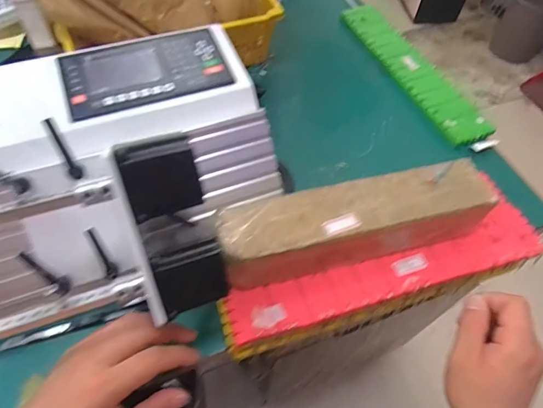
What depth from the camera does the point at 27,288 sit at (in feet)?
1.259

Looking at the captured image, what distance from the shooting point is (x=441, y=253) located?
0.423 m

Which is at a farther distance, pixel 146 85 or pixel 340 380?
pixel 340 380

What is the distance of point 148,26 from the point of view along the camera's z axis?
0.566 metres

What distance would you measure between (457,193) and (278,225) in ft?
0.591

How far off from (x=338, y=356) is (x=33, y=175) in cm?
93.2

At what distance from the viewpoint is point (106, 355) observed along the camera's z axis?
31.8 cm

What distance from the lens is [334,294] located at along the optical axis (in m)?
0.392

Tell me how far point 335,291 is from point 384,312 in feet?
0.734

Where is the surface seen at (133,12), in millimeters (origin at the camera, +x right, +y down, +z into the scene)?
(-188, -260, 537)

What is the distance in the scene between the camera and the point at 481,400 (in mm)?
341

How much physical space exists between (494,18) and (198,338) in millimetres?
2210

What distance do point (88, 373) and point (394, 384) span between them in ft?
3.023

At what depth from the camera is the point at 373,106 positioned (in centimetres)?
61.4

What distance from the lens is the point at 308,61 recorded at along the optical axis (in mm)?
673

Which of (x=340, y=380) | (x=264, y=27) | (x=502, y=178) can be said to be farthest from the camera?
(x=340, y=380)

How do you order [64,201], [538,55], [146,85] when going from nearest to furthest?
[64,201] → [146,85] → [538,55]

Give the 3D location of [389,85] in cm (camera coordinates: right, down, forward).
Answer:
(19.0, -19.0, 63.4)

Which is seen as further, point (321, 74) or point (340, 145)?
point (321, 74)

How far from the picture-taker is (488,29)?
1967 millimetres

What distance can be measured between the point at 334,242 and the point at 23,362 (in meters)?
0.332

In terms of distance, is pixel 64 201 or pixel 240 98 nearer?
pixel 64 201

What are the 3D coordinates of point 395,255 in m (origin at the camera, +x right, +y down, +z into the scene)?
(0.131, 0.054, 0.418)
